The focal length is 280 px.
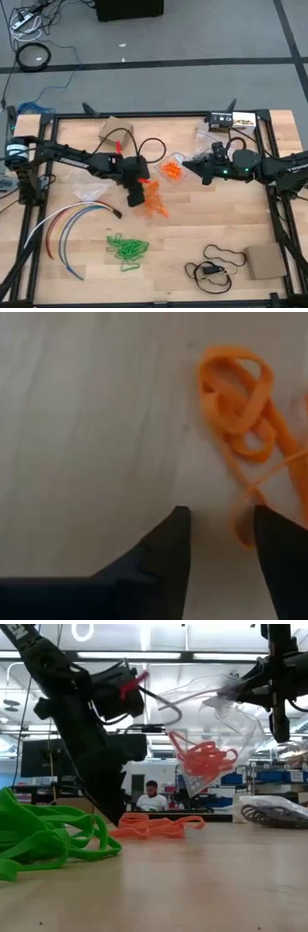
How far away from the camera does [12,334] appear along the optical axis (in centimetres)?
12.0

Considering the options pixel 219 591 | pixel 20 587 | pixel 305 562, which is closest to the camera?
pixel 20 587

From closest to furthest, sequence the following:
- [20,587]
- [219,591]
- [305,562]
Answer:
1. [20,587]
2. [305,562]
3. [219,591]

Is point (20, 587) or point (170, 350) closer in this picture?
point (20, 587)

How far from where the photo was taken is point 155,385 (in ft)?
0.372

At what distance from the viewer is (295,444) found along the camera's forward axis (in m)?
0.104

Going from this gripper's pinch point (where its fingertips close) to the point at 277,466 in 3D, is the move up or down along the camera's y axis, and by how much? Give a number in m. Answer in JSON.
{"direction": "up", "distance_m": 0.020}

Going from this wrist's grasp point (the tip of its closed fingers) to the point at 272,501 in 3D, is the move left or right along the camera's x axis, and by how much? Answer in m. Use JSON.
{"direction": "right", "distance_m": 0.018}

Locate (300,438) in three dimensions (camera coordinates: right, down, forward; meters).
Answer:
(0.060, -0.012, 0.105)

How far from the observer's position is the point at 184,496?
107mm

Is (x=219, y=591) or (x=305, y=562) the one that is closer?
(x=305, y=562)

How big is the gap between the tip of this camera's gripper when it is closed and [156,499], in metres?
0.028

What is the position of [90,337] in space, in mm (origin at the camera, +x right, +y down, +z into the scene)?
(-25, -52, 118)

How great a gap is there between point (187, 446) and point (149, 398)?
2.5 centimetres

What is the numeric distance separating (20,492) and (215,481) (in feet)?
0.239

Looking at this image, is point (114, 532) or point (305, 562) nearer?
point (305, 562)

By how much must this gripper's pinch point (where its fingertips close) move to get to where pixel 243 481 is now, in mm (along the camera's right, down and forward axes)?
(7, -14, -1)

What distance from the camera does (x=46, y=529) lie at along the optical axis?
109mm

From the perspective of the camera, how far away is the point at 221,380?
0.108 meters

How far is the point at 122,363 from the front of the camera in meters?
0.116

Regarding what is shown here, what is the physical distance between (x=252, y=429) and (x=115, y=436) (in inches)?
2.13

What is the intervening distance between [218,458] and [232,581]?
0.156 feet

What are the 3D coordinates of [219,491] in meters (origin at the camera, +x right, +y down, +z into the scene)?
(0.026, 0.010, 0.106)

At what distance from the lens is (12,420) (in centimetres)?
11.5

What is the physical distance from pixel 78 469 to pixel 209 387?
2.32 inches

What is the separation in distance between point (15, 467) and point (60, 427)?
0.022m

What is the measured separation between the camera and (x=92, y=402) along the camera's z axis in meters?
0.114
